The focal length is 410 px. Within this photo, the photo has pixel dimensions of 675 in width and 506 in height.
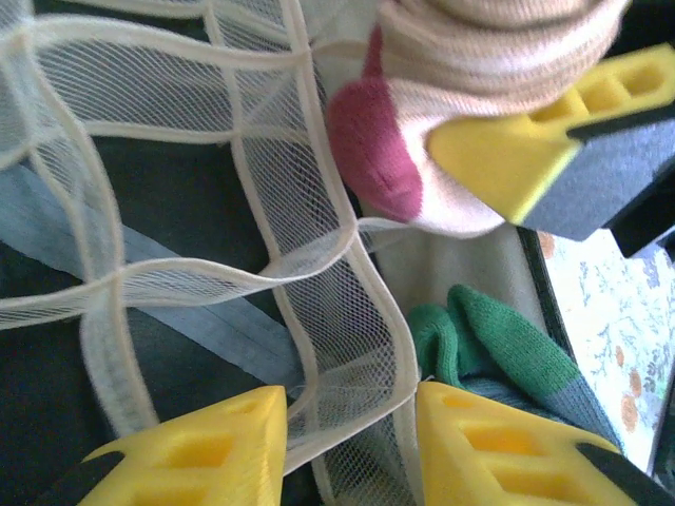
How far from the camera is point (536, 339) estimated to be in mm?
147

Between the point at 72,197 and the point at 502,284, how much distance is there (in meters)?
0.178

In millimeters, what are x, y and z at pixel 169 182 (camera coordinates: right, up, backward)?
(-78, 32, -185)

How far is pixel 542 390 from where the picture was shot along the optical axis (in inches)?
5.81

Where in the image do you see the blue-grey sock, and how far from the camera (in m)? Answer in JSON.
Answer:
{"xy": [506, 364], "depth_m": 0.151}

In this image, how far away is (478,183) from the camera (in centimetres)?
12.2

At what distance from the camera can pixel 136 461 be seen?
0.206ft

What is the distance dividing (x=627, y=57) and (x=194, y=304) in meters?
0.170

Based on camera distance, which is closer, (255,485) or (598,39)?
(255,485)

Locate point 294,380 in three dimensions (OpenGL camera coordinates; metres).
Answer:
(-0.023, -0.062, -0.202)

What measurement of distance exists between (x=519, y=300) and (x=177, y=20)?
8.35 inches

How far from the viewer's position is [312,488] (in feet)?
0.645

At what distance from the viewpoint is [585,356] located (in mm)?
383

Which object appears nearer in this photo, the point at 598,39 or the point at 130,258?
the point at 598,39

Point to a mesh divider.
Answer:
[359,359]

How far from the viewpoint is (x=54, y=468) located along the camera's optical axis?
5.34 inches

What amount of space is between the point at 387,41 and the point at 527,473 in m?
0.096

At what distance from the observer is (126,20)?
0.191 m

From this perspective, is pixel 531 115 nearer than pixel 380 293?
Yes
